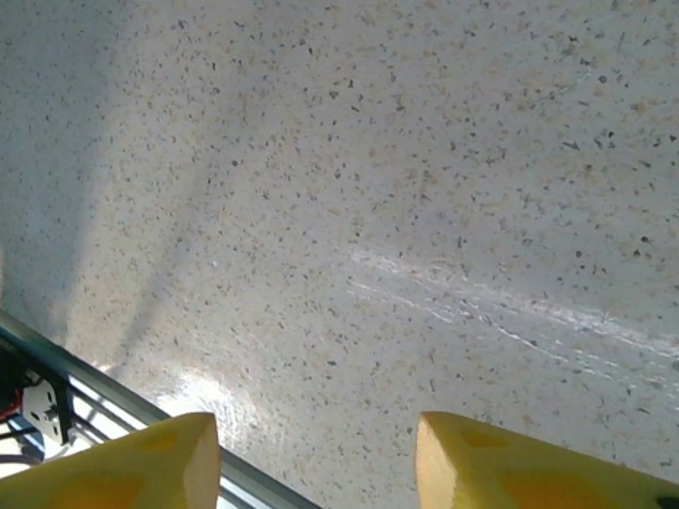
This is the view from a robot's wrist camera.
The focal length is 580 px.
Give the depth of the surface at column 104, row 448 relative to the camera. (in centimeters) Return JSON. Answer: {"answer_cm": 7.7}
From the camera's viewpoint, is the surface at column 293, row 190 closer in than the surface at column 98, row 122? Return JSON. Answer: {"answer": true}
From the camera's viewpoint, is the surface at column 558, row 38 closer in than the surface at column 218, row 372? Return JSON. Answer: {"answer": true}
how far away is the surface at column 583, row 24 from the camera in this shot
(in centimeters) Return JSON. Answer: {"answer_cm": 17.8}
